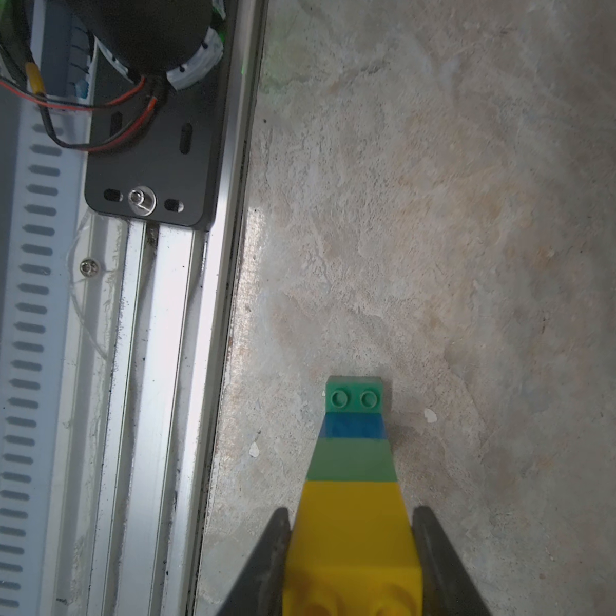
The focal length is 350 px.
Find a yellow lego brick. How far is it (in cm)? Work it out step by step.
Position in the image: (353, 565)
Edge pixels: (288, 548), (415, 548)
Size in the image = 415 - 288 = 127 px
Actual size: about 2.9 cm
Distance = focal length * actual size / size in the image = 350 * 2.9 / 127 = 8.0 cm
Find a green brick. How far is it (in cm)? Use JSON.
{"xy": [353, 394], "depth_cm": 19.1}
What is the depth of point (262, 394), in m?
0.21
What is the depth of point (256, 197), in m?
0.21
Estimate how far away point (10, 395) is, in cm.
21.4
